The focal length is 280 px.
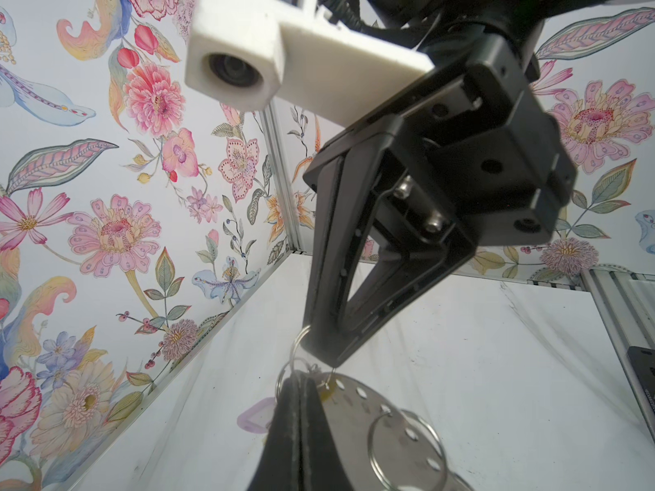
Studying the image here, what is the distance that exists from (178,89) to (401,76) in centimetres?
60.8

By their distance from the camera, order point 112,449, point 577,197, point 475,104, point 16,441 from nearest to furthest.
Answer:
point 475,104
point 16,441
point 112,449
point 577,197

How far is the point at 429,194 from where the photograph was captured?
0.369 feet

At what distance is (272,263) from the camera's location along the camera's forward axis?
0.879 m

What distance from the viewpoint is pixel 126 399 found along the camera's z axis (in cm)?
50.0

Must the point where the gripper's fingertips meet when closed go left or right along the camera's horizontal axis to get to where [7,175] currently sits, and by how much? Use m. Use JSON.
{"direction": "left", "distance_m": 0.428}

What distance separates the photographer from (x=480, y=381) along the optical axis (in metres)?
0.471

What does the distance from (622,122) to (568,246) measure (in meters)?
0.235

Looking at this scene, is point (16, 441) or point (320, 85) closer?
point (320, 85)

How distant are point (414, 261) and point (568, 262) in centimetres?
72.2

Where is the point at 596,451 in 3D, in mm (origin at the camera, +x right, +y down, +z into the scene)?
(328, 237, 383)

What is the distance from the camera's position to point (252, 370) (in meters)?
0.537

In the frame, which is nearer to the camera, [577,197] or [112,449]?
[112,449]

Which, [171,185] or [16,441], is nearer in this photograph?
[16,441]

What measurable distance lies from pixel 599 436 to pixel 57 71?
0.887 metres

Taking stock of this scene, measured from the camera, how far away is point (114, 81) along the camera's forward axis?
0.438 m

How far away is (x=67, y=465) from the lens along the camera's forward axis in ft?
1.386

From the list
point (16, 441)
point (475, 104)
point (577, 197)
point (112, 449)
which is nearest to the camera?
point (475, 104)

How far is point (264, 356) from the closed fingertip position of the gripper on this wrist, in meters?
0.513

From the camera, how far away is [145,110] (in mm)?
487

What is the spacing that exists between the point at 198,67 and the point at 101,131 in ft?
1.620

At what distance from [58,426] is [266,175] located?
26.56 inches

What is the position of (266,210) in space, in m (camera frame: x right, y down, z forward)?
(-0.191, -0.100, 0.833)

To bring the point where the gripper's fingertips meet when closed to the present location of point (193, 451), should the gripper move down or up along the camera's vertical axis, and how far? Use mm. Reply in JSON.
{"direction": "down", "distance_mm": 256}

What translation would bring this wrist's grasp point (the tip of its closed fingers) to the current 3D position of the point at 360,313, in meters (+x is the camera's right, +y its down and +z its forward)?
(0.024, -0.022, 0.024)

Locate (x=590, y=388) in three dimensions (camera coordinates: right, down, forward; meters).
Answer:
(0.378, 0.193, 0.446)

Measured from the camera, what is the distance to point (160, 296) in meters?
0.545
